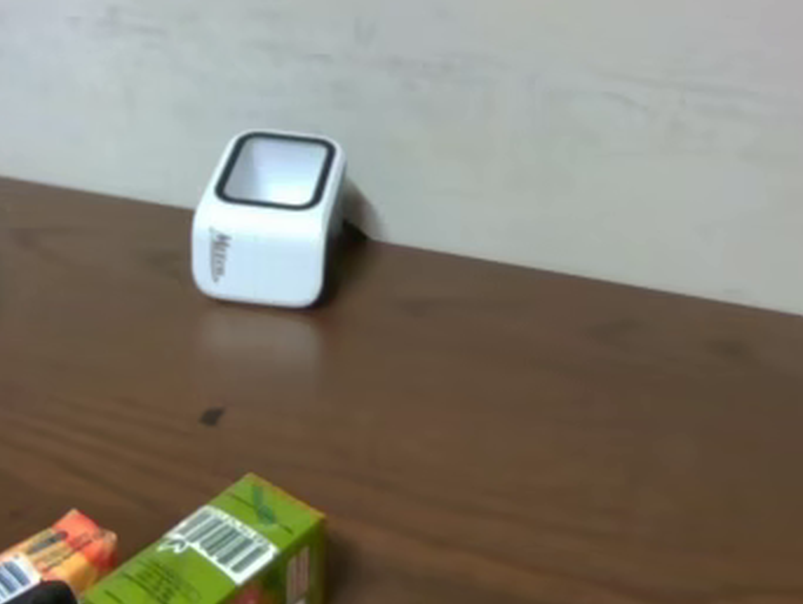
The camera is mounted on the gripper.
Does the white scanner span more than 2.7 inches in width?
Yes.
If the robot picked up the white scanner and set it down at the orange packet, would the object move farther from the camera or closer to the camera?
closer
Does the white scanner need to move down or up in the image so that it reaches the orange packet?
down
